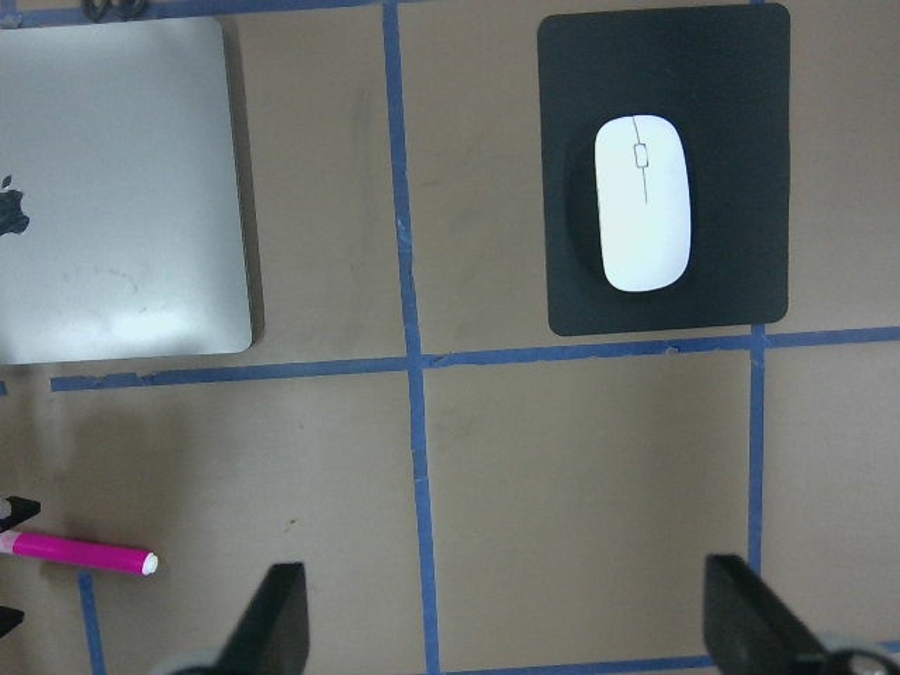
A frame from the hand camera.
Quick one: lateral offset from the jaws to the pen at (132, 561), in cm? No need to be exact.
24 cm left
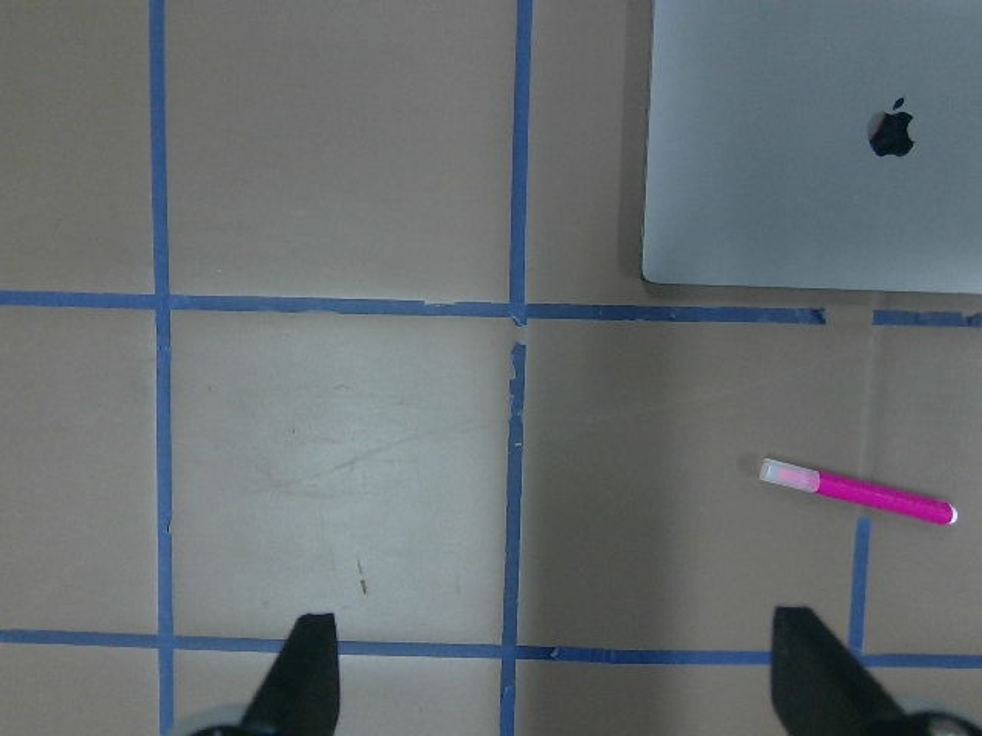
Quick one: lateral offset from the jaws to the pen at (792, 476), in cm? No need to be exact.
18 cm right
